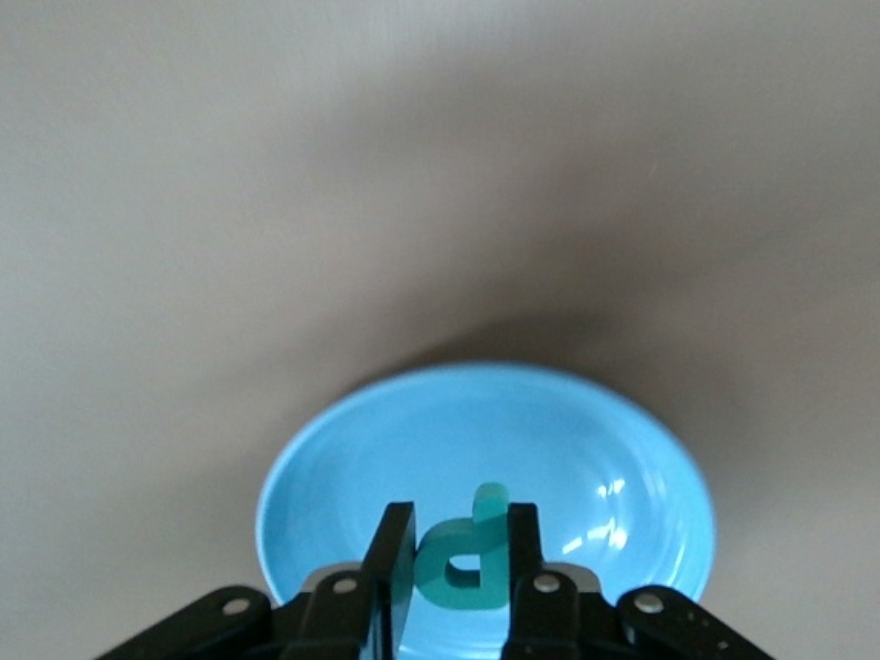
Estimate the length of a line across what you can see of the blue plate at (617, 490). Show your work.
Actual span ≈ 17.7 cm
Opposite edges: (265, 483), (703, 481)
Apparent span = √((703 − 265)² + (483 − 481)²) = 438 px
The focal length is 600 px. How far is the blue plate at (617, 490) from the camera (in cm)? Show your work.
Depth = focal length × actual span ÷ apparent span = 600 × 17.7 ÷ 438 = 24.2 cm
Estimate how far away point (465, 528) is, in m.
0.14
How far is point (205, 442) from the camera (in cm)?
26.4
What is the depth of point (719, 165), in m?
0.21
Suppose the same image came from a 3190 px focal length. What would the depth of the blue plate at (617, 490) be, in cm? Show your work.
Depth = focal length × actual span ÷ apparent span = 3190 × 17.7 ÷ 438 = 128.9 cm
